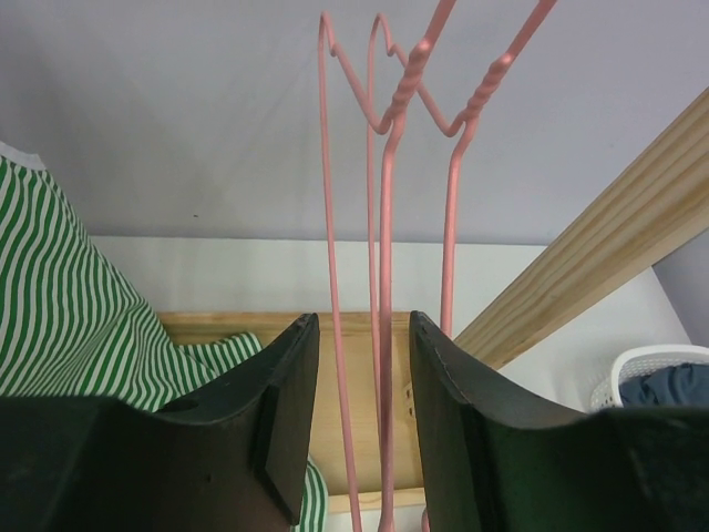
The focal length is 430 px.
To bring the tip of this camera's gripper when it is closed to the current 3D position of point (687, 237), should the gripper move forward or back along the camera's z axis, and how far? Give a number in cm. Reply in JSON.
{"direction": "forward", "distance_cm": 5.8}

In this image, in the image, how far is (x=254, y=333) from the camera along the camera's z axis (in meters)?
0.569

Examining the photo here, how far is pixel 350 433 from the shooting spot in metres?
0.535

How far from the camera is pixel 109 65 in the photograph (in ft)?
1.384

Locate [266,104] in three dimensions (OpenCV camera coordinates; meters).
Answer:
(-0.104, -0.180, 0.479)

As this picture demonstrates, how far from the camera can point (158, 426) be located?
0.042 metres

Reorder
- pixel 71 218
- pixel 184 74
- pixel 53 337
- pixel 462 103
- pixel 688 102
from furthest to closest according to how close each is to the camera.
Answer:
1. pixel 688 102
2. pixel 462 103
3. pixel 184 74
4. pixel 71 218
5. pixel 53 337

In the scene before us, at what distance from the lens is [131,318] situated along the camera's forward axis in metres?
0.435

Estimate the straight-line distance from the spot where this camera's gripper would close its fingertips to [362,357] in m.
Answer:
0.470

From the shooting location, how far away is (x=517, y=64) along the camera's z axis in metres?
0.468

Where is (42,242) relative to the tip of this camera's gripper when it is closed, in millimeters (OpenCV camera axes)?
(-246, -38, 180)

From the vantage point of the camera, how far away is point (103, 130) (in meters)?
0.486

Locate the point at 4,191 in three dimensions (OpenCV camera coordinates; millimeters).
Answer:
(-252, -53, 303)

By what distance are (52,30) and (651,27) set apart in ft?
1.931

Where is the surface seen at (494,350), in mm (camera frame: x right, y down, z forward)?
(113, 70, 361)

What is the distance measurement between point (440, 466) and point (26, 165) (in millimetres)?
393

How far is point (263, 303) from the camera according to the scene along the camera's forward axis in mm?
625

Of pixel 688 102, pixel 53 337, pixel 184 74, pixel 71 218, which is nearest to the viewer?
pixel 53 337

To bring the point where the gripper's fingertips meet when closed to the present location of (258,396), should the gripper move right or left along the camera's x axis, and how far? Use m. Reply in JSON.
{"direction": "left", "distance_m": 0.019}

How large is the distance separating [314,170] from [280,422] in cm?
52.0

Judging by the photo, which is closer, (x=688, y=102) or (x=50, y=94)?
(x=50, y=94)

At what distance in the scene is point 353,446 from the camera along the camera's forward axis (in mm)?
542

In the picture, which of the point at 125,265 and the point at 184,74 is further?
the point at 125,265

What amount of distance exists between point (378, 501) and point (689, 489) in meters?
0.505

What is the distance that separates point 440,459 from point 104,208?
2.118ft

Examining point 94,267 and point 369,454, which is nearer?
point 94,267

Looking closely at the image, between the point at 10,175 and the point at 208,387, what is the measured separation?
1.088 ft
